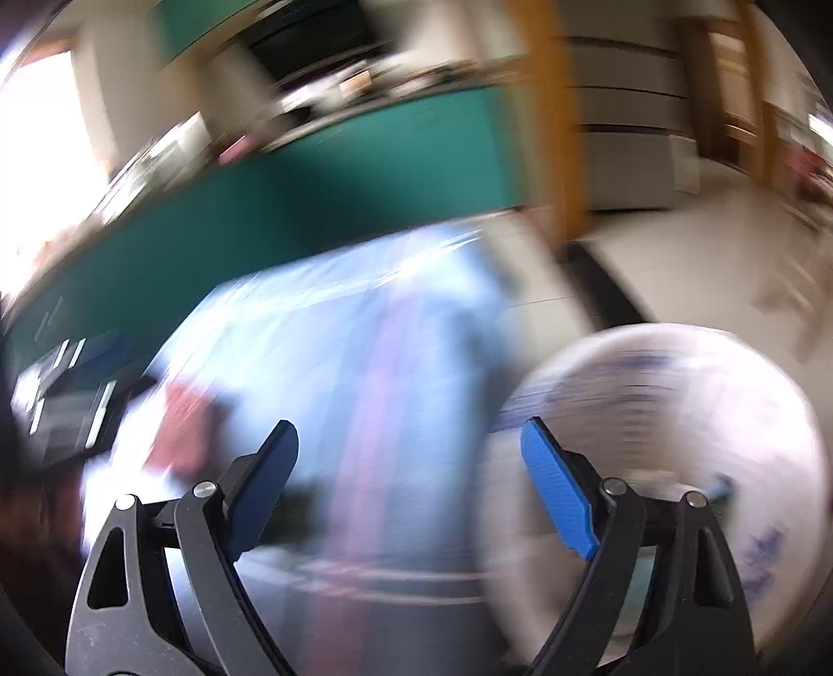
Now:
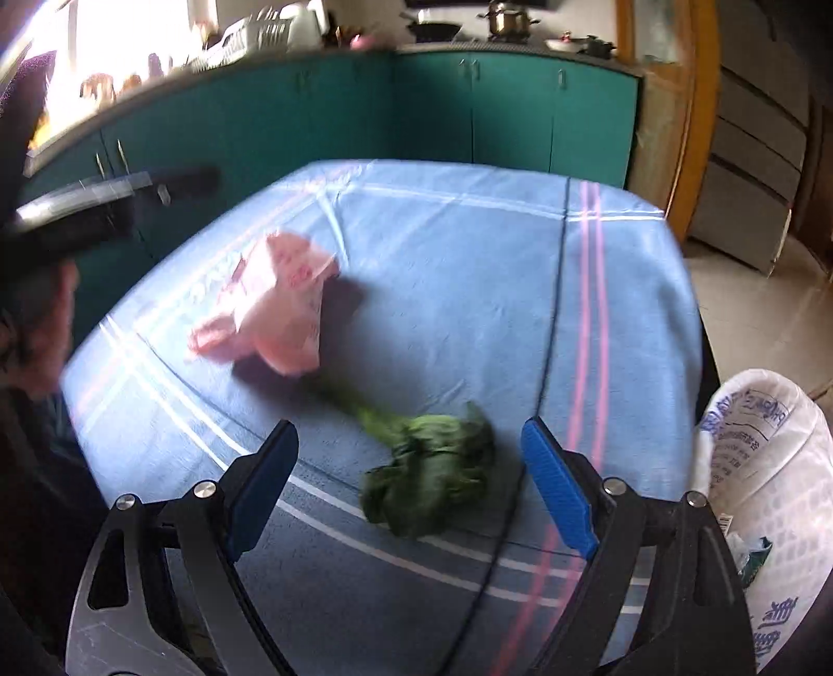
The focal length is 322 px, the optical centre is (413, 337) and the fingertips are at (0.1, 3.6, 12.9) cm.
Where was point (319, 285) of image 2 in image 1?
[196, 413]
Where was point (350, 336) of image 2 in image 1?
[218, 441]
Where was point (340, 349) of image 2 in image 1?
[215, 451]
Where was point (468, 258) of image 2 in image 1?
[295, 356]
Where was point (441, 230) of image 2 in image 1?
[282, 337]
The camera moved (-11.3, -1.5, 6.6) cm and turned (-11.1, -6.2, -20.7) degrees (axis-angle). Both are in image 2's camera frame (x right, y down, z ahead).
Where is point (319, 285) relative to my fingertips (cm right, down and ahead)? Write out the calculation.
Match in image 1: (196, 413)
Lens distortion: too large to triangulate
Estimated depth ≈ 20.3 cm
Right of the camera ≈ -6.2 cm
Down from the camera ≈ -3.4 cm
Offset = (right, down, depth) − fingertips = (-6.2, -3.4, 20.3) − (0.1, 3.6, 12.9) = (-6.3, -7.0, 7.4) cm
If I closed now, would that point be between the fingertips? no
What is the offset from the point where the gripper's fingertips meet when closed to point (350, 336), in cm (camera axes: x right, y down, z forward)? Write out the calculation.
Match in image 1: (218, 441)
Lens distortion: too large to triangulate
Estimated depth ≈ 19.2 cm
Right of the camera = (x − centre x) × depth / focal length = (350 − 413) × 19.2 / 322 = -3.8 cm
Down from the camera = (y − centre y) × depth / focal length = (336 − 337) × 19.2 / 322 = -0.1 cm
Offset = (right, down, depth) − fingertips = (-3.8, -0.1, 19.2) − (0.1, 3.6, 12.9) = (-3.9, -3.7, 6.3) cm
If I closed now, would that point be between the fingertips? no
